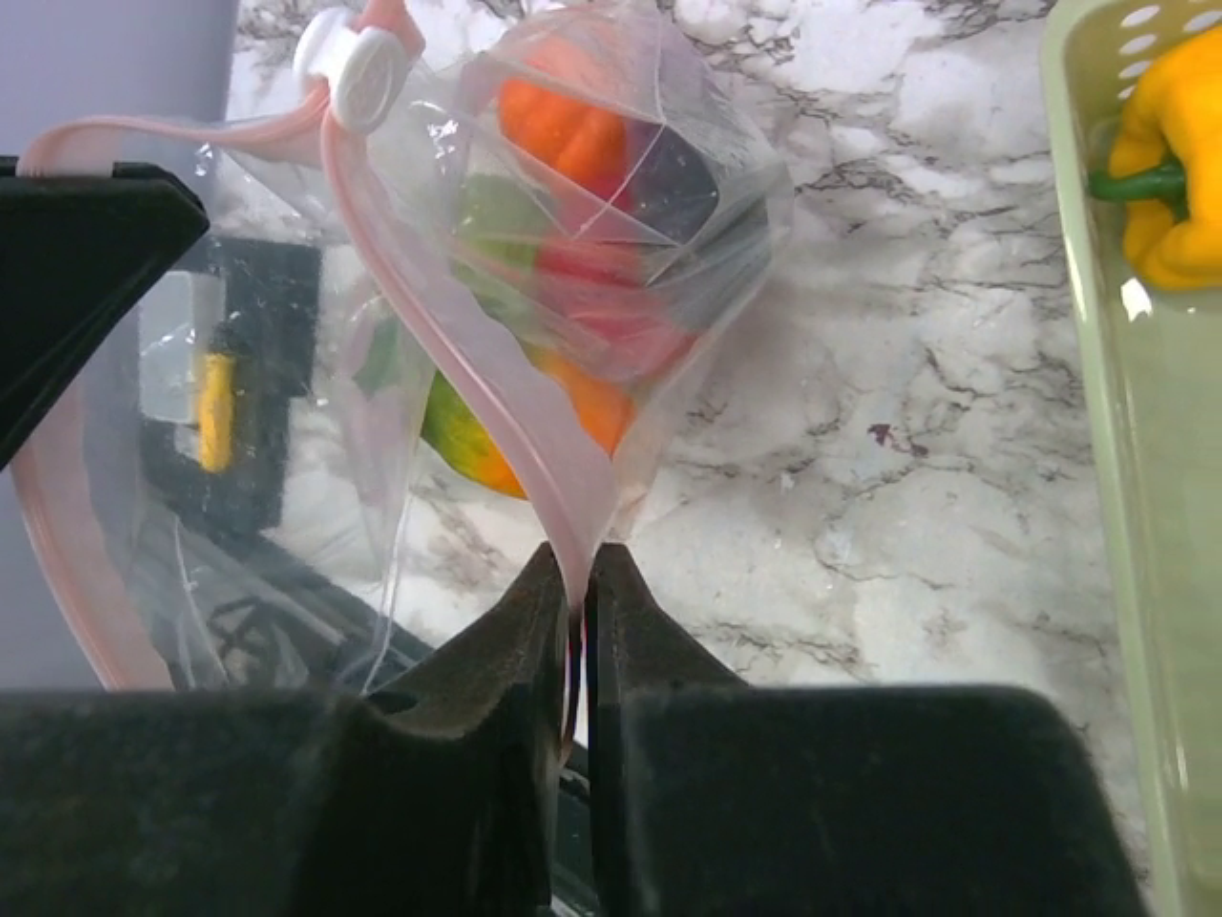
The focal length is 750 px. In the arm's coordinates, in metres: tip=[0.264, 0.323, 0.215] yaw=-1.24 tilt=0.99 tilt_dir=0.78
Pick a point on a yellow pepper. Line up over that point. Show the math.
Yellow pepper: at (1165, 167)
Where the gripper would land: (863, 501)
Offset right in the image ≈ 0.101 m
Offset up in the image ≈ 0.102 m
Image right, in the arm's axes = (cos(yaw), sin(yaw)) = (cos(-1.24), sin(-1.24)) = (0.325, -0.946)
Image up, in the arm's axes = (-sin(yaw), cos(yaw)) = (0.946, 0.325)
Move = offset right · image right + offset up · image up = 0.101 · (0.325, -0.946) + 0.102 · (0.946, 0.325) = (0.129, -0.062) m
New position = tip + move = (0.264, 0.323) + (0.129, -0.062) = (0.393, 0.261) m
Distance to move = √(0.129² + (-0.062)²) = 0.143 m
Already lined up (within 0.02 m)? 0.143 ≥ 0.02, so no
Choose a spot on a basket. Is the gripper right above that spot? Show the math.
Basket: at (1152, 344)
Where the gripper would land: (863, 501)
Offset right in the image ≈ 0.100 m
Offset up in the image ≈ 0.057 m
Image right, in the arm's axes = (cos(yaw), sin(yaw)) = (cos(-1.24), sin(-1.24)) = (0.325, -0.946)
Image up, in the arm's axes = (-sin(yaw), cos(yaw)) = (0.946, 0.325)
Move = offset right · image right + offset up · image up = 0.100 · (0.325, -0.946) + 0.057 · (0.946, 0.325) = (0.086, -0.076) m
New position = tip + move = (0.264, 0.323) + (0.086, -0.076) = (0.350, 0.247) m
Distance to move = √(0.086² + (-0.076)²) = 0.115 m
Lined up (within 0.02 m)? 0.115 ≥ 0.02, so no
